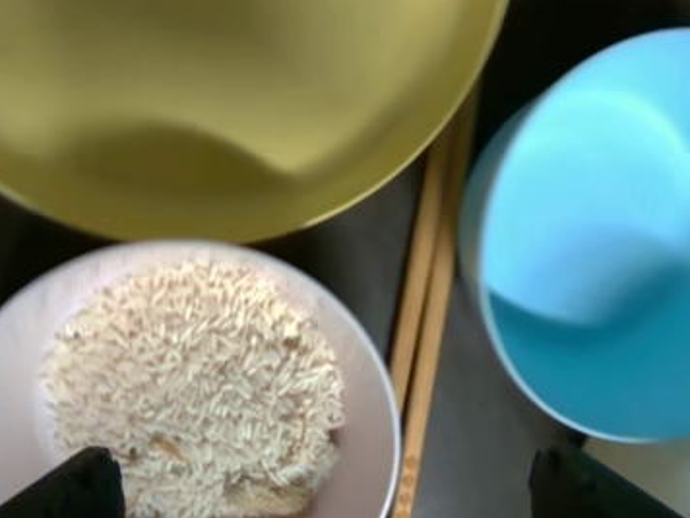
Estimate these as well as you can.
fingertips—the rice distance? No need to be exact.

11 cm

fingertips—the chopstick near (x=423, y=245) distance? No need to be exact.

13 cm

